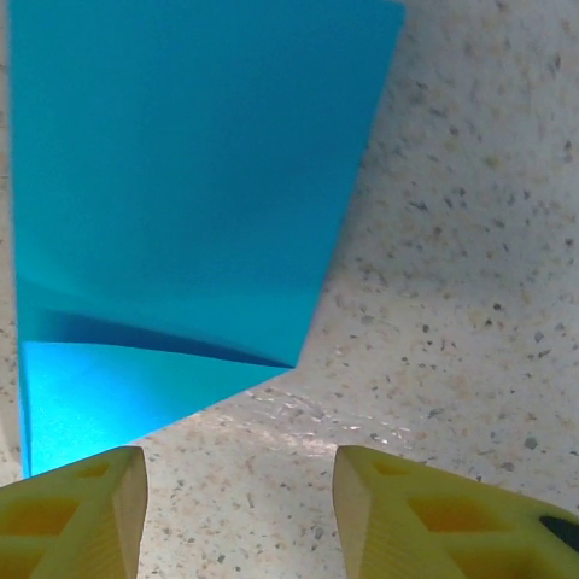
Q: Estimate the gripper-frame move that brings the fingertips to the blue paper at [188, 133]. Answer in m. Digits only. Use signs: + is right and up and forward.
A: (-0.014, +0.054, +0.073)
